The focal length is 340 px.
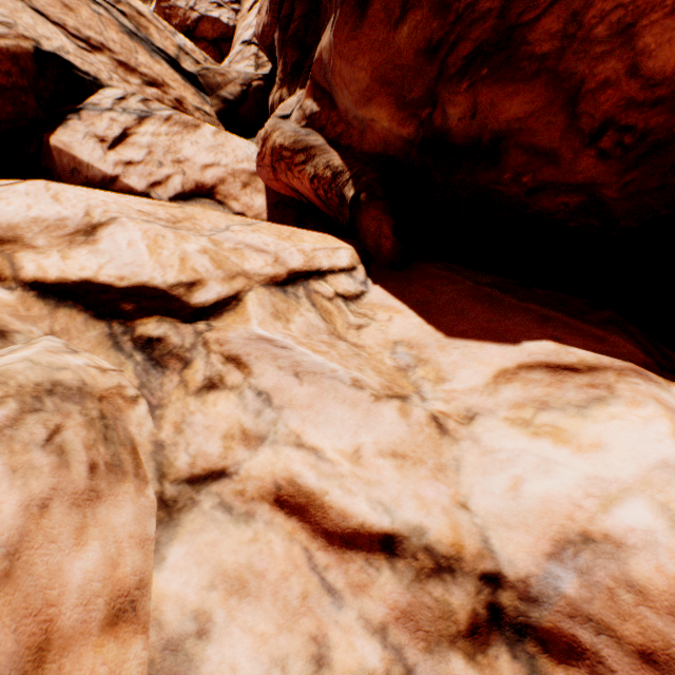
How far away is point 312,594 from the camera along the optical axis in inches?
144

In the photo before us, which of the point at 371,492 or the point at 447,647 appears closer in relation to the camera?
the point at 447,647

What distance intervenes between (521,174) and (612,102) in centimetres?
161

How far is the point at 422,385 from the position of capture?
524 centimetres

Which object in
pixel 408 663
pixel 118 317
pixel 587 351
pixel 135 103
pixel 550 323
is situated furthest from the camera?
pixel 135 103

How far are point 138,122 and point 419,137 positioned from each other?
35.7 feet

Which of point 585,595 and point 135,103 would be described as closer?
point 585,595

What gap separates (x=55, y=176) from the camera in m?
11.7

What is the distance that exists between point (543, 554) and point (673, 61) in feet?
18.4

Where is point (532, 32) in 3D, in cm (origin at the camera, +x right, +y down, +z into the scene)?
(275, -431, 477)

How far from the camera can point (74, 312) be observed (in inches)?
240

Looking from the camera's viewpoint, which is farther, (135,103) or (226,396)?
(135,103)

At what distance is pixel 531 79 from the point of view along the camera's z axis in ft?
16.6

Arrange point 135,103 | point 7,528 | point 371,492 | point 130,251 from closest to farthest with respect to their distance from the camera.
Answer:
point 7,528 < point 371,492 < point 130,251 < point 135,103

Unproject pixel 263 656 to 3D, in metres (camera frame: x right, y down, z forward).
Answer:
(-0.73, 3.11, 3.29)

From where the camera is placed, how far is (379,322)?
22.2 ft

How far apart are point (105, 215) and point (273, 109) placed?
12295 millimetres

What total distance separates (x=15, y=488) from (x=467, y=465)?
15.8 feet

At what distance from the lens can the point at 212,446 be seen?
16.2ft

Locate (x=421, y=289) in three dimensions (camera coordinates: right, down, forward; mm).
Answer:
(1748, -1000, 7035)

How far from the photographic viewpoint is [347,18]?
6.80 meters

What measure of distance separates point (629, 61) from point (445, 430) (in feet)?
16.4

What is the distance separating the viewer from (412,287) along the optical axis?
725 cm
